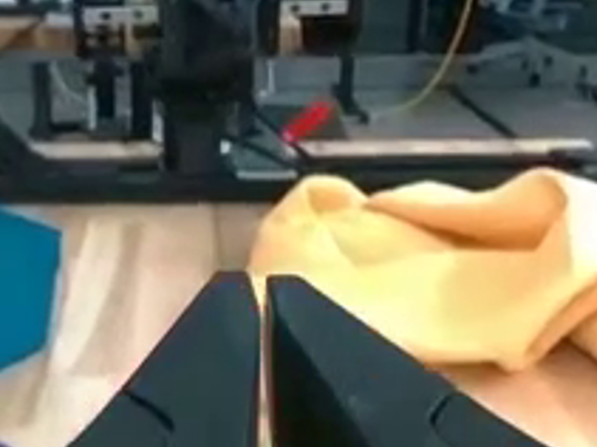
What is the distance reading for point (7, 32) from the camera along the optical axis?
167.3cm

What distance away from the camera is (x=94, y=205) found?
2.442 feet

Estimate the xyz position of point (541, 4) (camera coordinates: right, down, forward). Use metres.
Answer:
(1.122, -1.029, 4.378)

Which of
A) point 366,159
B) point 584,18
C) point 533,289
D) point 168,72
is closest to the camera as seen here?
point 533,289

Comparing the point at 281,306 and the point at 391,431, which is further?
the point at 281,306

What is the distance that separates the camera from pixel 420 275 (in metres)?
0.564

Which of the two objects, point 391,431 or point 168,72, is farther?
point 168,72

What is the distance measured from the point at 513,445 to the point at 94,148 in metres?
0.851

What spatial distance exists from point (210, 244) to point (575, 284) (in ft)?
0.890

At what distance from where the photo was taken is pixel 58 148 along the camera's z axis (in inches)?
34.71

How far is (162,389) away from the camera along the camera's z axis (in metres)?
0.075

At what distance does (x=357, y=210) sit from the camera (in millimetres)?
662

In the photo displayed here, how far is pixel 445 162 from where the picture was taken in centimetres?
83.7

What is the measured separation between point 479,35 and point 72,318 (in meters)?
4.341

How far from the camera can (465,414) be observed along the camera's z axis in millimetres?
73

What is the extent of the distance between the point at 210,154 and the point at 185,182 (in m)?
0.032

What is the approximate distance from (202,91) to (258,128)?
0.071m

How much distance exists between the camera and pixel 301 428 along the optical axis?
0.088 metres

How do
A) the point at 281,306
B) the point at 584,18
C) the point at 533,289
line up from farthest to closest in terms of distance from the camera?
the point at 584,18, the point at 533,289, the point at 281,306

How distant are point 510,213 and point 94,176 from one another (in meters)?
0.337

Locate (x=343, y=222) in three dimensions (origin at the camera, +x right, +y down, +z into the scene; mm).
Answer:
(29, -2, 648)

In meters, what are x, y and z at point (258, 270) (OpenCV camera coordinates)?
(-0.027, 0.029, 0.592)
